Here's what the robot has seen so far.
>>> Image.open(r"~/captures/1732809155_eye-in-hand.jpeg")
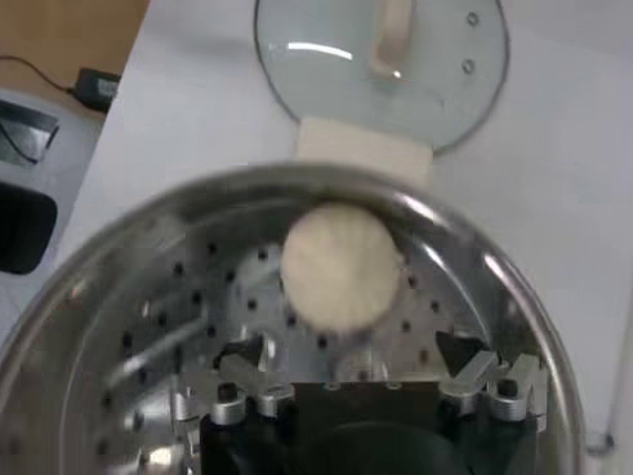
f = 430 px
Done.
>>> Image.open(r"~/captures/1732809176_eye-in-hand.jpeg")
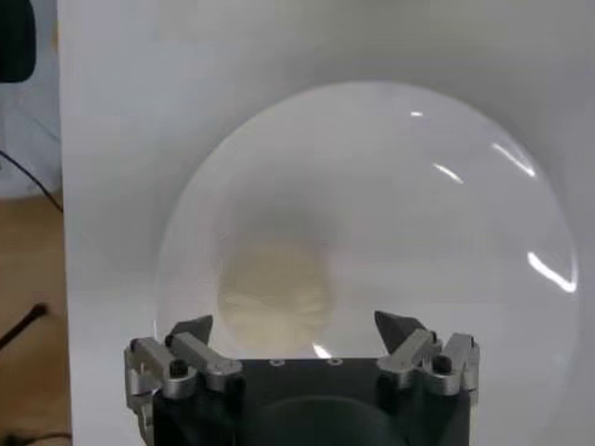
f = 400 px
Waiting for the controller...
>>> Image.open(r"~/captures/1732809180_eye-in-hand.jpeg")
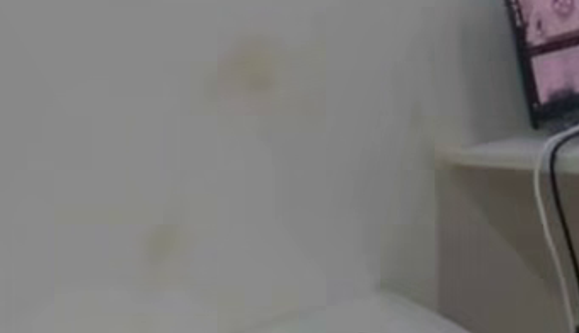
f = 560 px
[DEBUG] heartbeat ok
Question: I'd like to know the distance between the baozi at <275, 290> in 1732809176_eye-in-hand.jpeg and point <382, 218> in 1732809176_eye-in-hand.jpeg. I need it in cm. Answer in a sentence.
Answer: The vector from the baozi at <275, 290> in 1732809176_eye-in-hand.jpeg to point <382, 218> in 1732809176_eye-in-hand.jpeg has a length of 9.7 cm.

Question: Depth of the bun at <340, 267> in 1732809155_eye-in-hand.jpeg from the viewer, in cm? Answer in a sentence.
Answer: Measured from the camera, the bun at <340, 267> in 1732809155_eye-in-hand.jpeg is 24.4 cm away.

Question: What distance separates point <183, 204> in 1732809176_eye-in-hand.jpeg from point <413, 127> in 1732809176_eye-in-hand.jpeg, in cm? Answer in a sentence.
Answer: Point <413, 127> in 1732809176_eye-in-hand.jpeg lies at a distance from point <183, 204> in 1732809176_eye-in-hand.jpeg of about 17.5 cm.

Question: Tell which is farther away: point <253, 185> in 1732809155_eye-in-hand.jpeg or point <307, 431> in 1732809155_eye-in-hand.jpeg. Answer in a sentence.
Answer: When point <253, 185> in 1732809155_eye-in-hand.jpeg and point <307, 431> in 1732809155_eye-in-hand.jpeg are compared by camera distance, the farther is point <253, 185> in 1732809155_eye-in-hand.jpeg.

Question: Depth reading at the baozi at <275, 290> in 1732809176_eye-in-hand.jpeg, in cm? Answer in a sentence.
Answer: The estimated depth of the baozi at <275, 290> in 1732809176_eye-in-hand.jpeg from the camera is 29.9 cm.

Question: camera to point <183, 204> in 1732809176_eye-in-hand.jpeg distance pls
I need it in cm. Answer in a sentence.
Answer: The camera's distance to point <183, 204> in 1732809176_eye-in-hand.jpeg comes out to 27.4 cm.

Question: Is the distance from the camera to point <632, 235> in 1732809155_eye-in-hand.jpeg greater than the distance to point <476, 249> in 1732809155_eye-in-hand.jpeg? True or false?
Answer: true

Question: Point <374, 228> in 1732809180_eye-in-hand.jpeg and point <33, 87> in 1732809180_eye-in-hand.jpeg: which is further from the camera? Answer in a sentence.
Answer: Of the two, point <374, 228> in 1732809180_eye-in-hand.jpeg and point <33, 87> in 1732809180_eye-in-hand.jpeg, the farther is point <374, 228> in 1732809180_eye-in-hand.jpeg.

